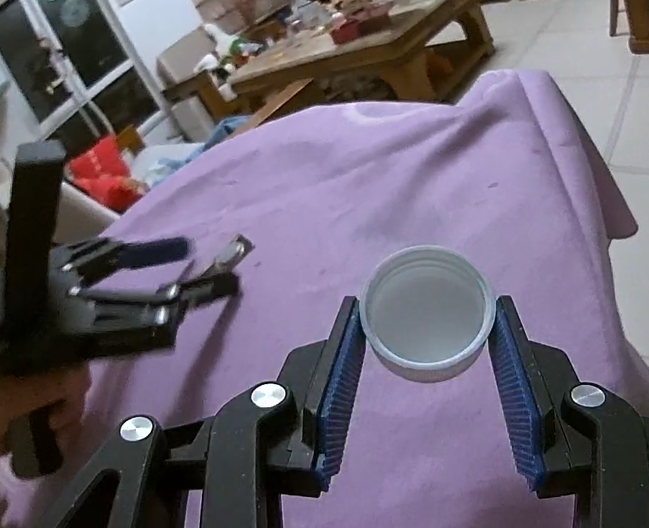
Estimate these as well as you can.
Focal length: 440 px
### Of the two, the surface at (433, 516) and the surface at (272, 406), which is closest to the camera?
the surface at (272, 406)

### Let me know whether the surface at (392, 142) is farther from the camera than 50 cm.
nope

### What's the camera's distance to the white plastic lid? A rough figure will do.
12 cm

